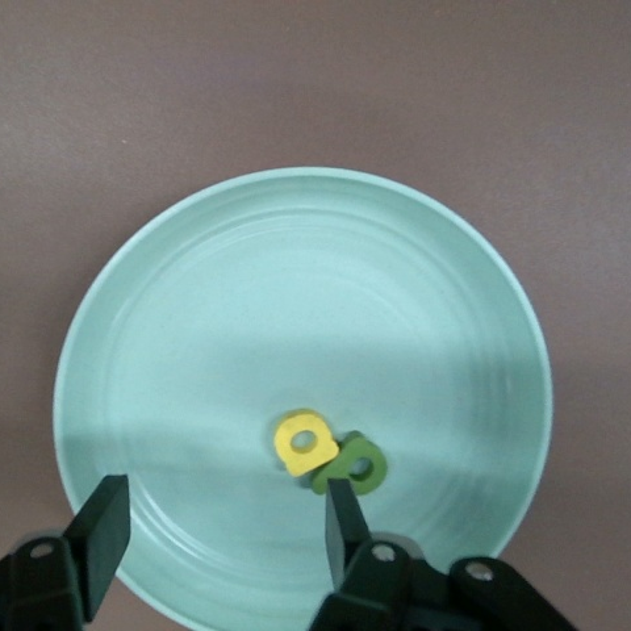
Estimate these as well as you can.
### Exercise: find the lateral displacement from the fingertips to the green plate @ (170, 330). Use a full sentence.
The off-center distance of the green plate @ (170, 330) from the gripper centerline is 28 millimeters left.

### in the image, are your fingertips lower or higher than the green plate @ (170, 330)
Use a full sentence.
In the image, the fingertips appear lower than the green plate @ (170, 330).

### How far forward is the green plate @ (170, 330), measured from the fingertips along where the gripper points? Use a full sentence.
The approach depth from the fingertips to the green plate @ (170, 330) is about 56 millimeters.

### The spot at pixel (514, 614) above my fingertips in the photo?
No.

